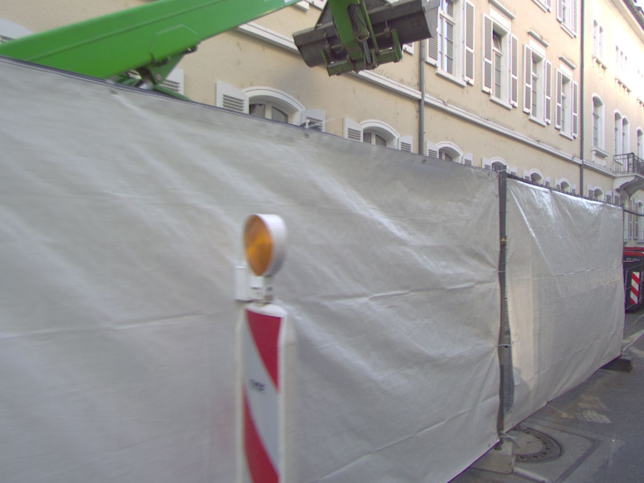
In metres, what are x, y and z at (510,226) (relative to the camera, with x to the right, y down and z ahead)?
(1.32, -0.10, 3.11)

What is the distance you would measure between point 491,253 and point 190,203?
7.25 ft

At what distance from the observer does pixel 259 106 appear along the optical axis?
167 centimetres

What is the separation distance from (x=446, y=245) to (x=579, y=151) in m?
19.0

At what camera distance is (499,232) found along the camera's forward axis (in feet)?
9.77

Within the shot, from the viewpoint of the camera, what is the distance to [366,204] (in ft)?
6.55

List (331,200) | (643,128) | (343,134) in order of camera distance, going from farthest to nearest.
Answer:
(643,128) > (343,134) > (331,200)

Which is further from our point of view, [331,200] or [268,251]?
[331,200]

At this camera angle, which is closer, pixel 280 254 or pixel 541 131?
pixel 280 254

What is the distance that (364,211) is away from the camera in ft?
7.05

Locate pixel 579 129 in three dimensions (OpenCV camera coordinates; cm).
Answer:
(1051, -442, 1815)

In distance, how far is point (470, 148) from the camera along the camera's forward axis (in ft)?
40.4

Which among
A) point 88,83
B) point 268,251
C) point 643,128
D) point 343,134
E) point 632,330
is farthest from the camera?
point 643,128

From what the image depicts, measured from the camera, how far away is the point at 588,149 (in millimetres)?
18996

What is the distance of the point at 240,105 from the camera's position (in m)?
1.45

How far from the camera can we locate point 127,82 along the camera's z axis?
1326mm

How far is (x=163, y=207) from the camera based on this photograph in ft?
4.91

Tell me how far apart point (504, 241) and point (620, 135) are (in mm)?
24995

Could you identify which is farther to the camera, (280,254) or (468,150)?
(468,150)

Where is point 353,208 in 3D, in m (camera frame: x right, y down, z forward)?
(0.14, -0.15, 2.05)

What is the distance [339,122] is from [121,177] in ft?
3.38

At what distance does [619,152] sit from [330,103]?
25.1m

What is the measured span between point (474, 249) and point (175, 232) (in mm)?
2041
